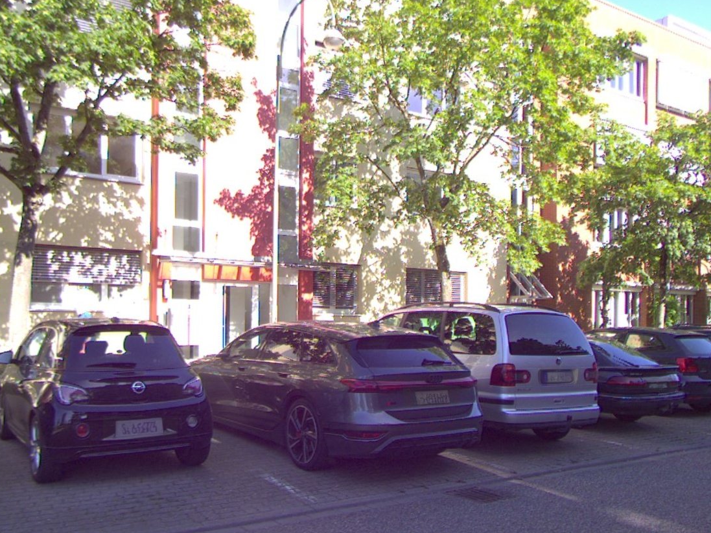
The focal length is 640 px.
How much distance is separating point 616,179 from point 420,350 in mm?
18137

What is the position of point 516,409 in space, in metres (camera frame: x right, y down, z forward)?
(1.84, 1.59, 7.47)

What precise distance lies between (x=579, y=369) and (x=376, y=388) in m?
3.08

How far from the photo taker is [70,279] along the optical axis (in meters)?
15.9

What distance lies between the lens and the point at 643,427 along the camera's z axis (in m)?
9.81

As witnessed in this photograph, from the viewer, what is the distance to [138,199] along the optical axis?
55.5ft

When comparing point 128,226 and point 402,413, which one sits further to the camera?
point 128,226

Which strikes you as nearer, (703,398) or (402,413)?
(402,413)

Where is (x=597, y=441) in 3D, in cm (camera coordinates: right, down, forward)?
(312, 219, 850)

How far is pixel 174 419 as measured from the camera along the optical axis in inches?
230

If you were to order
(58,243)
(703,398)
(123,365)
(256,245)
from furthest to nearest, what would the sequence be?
(256,245)
(58,243)
(703,398)
(123,365)

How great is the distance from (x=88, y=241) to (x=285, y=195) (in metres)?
6.45

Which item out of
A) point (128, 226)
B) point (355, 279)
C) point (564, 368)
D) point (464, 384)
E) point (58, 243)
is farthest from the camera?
point (355, 279)

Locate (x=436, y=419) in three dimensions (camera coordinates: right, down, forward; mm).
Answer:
(774, 1439, 6228)

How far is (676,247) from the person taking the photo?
79.5ft

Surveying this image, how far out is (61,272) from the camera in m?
15.7

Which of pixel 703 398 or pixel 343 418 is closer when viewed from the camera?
pixel 343 418

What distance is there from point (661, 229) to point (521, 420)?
15.8m

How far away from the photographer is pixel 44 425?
5.32m

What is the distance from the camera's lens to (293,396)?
668 centimetres

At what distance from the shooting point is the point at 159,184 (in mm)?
16794

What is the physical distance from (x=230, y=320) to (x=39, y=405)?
14512 mm

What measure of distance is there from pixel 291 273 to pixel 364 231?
2594mm
